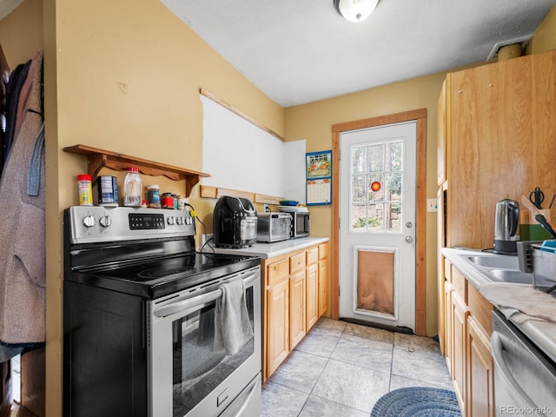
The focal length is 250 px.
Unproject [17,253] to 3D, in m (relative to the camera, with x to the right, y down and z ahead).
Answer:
(-1.12, 0.19, 1.08)

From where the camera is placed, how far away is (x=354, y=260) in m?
2.65

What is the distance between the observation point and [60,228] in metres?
1.09

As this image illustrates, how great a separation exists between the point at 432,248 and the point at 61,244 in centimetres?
270

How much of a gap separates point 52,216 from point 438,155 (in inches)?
105

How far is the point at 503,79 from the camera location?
160cm

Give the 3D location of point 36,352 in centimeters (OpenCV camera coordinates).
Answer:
(-124, 74, 129)

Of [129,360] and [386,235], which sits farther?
[386,235]

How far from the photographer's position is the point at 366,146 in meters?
2.64

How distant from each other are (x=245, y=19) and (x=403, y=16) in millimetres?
1047

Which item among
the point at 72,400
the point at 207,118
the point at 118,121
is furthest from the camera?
the point at 207,118

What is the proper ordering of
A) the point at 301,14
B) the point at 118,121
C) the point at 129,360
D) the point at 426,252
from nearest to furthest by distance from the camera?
the point at 129,360
the point at 118,121
the point at 301,14
the point at 426,252

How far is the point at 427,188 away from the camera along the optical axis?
7.74ft

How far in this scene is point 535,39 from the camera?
177 centimetres

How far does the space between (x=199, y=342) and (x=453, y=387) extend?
5.46 feet

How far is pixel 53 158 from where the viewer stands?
1.11 m

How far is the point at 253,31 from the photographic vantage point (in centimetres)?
181

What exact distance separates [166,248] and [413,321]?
2320 mm

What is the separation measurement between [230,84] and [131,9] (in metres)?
0.89

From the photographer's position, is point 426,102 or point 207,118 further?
point 426,102

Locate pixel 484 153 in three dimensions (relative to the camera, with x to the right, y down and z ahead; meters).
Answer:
(1.34, -0.36, 1.64)

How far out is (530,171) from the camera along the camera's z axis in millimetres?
1551

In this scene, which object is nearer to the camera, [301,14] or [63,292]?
[63,292]
